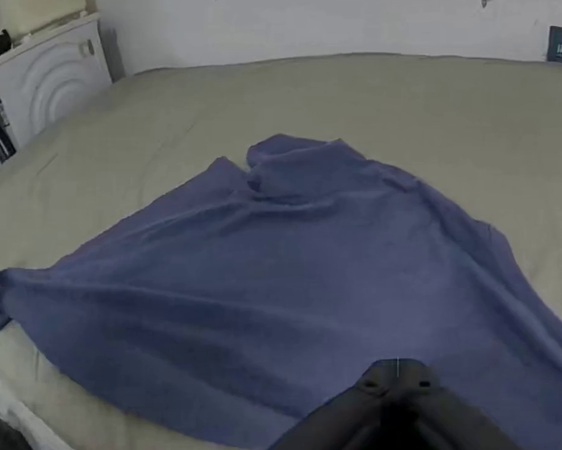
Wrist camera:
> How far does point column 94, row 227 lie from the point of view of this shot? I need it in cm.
I'd say 48.5 cm.
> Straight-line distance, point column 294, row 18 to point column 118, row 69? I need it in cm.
Around 99.8 cm, point to point.
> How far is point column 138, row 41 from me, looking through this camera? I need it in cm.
About 142.4 cm.
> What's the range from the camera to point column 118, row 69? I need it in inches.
The camera is 61.8 in from point column 118, row 69.
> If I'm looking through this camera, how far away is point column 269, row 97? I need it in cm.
About 75.4 cm.
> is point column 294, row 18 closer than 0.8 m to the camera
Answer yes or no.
No.
